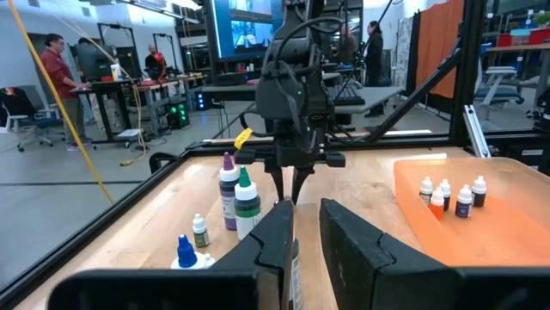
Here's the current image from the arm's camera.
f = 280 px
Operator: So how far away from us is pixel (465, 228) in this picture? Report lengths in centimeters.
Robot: 39.3 cm
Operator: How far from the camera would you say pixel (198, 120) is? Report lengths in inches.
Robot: 189.9 in
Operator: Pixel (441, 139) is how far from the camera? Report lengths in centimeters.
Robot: 72.5 cm
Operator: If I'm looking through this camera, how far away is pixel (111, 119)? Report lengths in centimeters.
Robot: 393.0 cm
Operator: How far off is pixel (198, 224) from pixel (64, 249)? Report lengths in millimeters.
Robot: 194 mm
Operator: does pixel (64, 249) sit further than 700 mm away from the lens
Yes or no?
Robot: no
